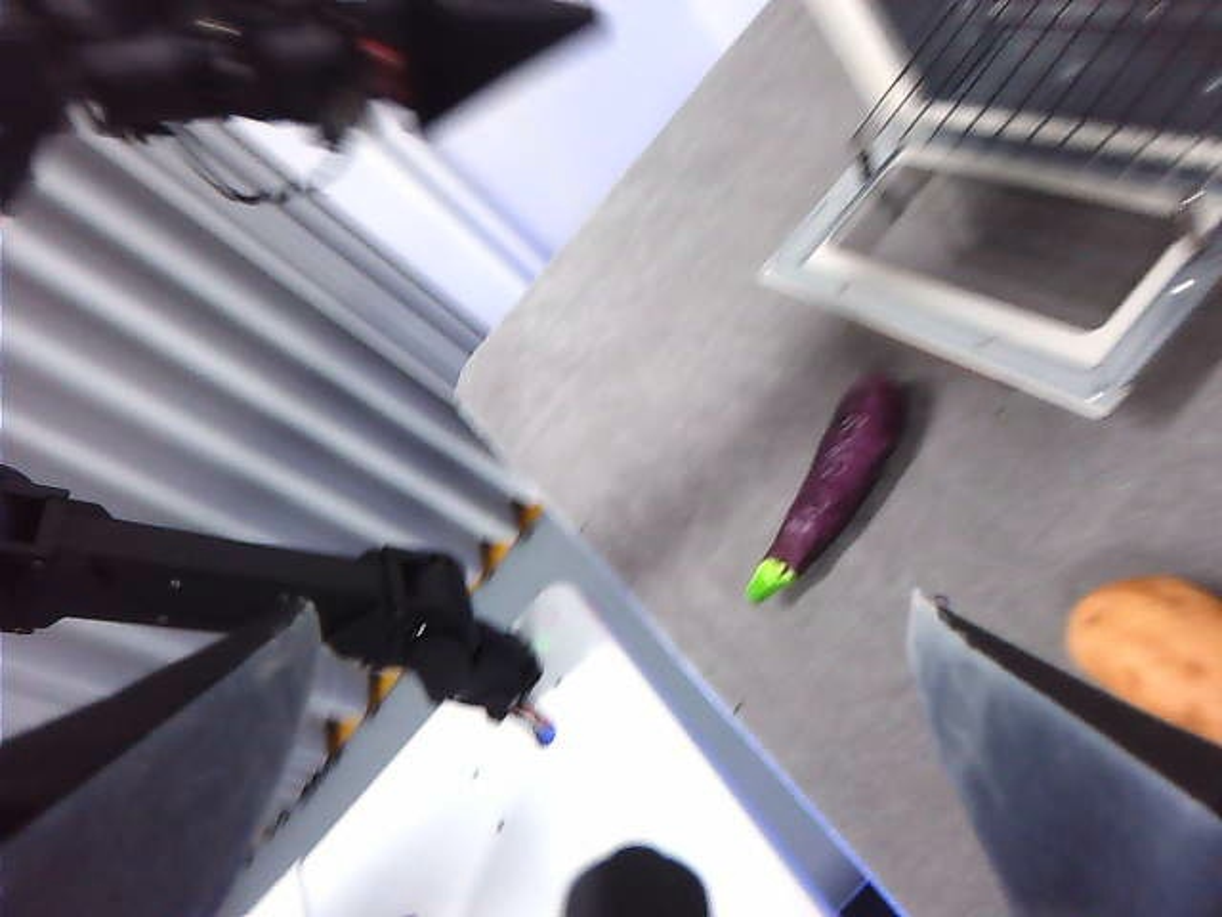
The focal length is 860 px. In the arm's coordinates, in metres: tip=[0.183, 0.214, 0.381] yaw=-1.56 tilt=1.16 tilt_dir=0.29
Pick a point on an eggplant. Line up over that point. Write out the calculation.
Eggplant: pixel (839, 480)
Where the gripper would land: below the picture
Error right in the picture: about -0.048 m
Error up in the picture: about 0.272 m
Picture right, in the arm's axes = (cos(yaw), sin(yaw)) = (cos(-1.56), sin(-1.56)) = (0.011, -1.000)
Picture up, in the arm's axes = (-sin(yaw), cos(yaw)) = (1.000, 0.011)
Move = error right * picture right + error up * picture up = -0.048 * (0.011, -1.000) + 0.272 * (1.000, 0.011) = (0.271, 0.051) m
Goal = tip + move = (0.183, 0.214) + (0.271, 0.051) = (0.454, 0.265) m
Distance to move = sqrt(0.271^2 + 0.051^2) = 0.276 m
Lined up before the move (within 0.02 m)? 0.276 >= 0.02, so no
